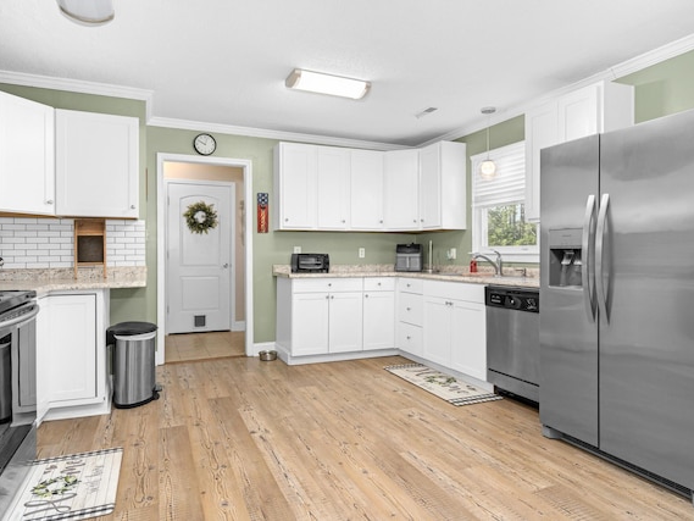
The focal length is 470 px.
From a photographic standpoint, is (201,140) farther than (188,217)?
No

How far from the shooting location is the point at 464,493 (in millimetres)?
2231

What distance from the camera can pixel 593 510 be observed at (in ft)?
6.81

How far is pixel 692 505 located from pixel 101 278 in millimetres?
4074

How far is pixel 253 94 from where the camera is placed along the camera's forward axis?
4.04 m

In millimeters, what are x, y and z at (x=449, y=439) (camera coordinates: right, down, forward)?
(620, 1085, 2854)

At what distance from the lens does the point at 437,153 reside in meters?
5.12

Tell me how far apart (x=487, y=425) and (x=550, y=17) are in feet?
8.29

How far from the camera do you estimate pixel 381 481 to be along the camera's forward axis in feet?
7.71

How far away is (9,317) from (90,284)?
111 cm

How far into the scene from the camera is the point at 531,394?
3.33 m

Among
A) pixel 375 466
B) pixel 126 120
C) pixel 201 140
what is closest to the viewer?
pixel 375 466

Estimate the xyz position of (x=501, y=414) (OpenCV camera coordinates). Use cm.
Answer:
(108, 107, 329)

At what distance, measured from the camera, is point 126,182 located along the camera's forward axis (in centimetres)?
369

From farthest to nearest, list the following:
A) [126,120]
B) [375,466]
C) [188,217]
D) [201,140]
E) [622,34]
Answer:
[188,217] → [201,140] → [126,120] → [622,34] → [375,466]

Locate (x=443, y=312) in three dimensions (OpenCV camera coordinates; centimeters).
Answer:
(88, 48, 428)

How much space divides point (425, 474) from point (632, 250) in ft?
5.02

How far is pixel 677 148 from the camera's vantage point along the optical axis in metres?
2.16

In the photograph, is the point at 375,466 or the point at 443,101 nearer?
the point at 375,466

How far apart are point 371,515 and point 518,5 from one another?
2711 mm

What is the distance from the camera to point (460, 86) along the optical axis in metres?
3.86

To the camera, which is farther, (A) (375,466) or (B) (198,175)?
(B) (198,175)

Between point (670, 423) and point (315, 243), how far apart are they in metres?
3.89
